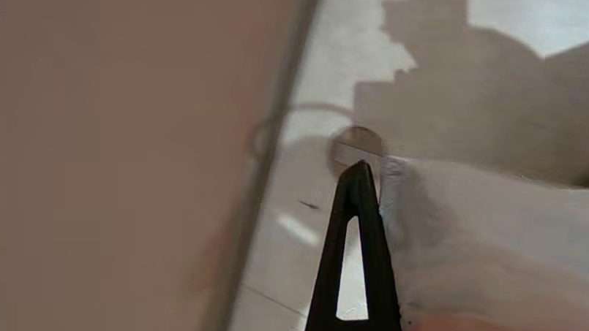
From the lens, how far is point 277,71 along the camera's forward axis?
398 mm

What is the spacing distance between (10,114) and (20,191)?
0.131ft

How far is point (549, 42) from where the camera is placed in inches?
13.20

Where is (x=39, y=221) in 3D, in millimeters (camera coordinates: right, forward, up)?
(-127, 247, -28)

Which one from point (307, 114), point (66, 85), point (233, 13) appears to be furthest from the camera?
point (307, 114)

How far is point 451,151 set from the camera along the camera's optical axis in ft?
1.230

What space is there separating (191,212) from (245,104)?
0.093 metres

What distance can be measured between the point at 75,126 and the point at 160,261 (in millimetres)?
148

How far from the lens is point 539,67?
34.1 cm

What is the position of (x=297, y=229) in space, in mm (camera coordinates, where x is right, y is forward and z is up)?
(3, 446, -61)

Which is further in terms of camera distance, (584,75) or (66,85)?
(584,75)

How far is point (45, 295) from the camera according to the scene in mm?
272

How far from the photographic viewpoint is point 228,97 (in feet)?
1.152

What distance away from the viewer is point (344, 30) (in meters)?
0.395

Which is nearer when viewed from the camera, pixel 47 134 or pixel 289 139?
pixel 47 134

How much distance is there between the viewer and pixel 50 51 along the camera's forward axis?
216 millimetres

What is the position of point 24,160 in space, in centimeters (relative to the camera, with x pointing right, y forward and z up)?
(-12.2, 22.6, 0.2)

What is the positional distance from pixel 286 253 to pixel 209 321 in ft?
0.374

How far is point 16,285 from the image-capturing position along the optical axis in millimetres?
251

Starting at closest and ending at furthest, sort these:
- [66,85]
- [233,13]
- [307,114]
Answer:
[66,85], [233,13], [307,114]

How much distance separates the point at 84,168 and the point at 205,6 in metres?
0.115

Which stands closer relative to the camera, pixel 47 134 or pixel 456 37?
pixel 47 134

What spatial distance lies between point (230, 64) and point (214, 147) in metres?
0.064
